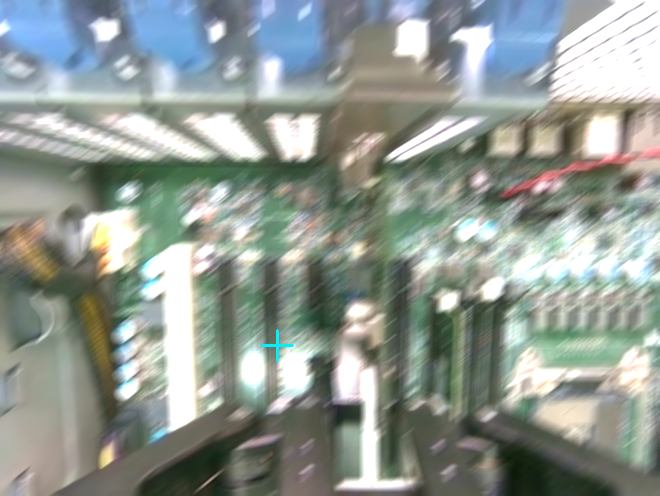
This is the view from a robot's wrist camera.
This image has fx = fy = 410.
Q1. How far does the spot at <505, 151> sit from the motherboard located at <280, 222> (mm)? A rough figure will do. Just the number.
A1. 106

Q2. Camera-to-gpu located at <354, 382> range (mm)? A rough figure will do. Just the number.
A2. 123

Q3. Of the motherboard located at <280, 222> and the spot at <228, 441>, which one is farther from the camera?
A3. motherboard located at <280, 222>

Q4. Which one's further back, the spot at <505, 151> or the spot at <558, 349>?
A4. spot at <558, 349>

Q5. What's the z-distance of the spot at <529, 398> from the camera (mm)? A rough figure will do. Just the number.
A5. 207

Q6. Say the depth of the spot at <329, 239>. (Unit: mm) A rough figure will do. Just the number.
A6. 191

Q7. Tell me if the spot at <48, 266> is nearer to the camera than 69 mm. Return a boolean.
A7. false

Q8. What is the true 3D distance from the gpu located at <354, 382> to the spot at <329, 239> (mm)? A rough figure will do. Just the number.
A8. 82

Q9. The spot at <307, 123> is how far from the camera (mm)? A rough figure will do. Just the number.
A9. 102

